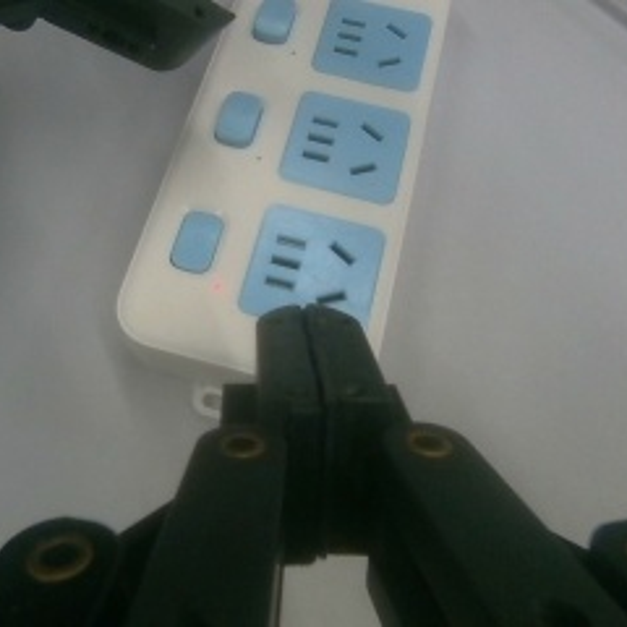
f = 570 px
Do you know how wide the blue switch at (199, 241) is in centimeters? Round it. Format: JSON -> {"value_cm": 1}
